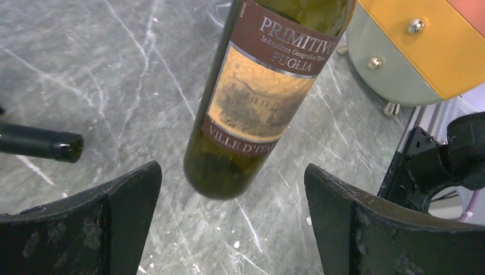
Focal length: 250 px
I'm trying to figure out where the brown-and-tan label is compared to the tips of the gripper fingers. Can you give me x, y, z in m? The axes follow the camera: x right, y down, z forward.
(0.027, -0.067, -0.007)
If the gripper had to move its fingertip point to the wine bottle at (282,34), what x, y, z displacement in m along the camera axes (x right, y down, z forward) would that be?
(0.028, -0.076, -0.013)
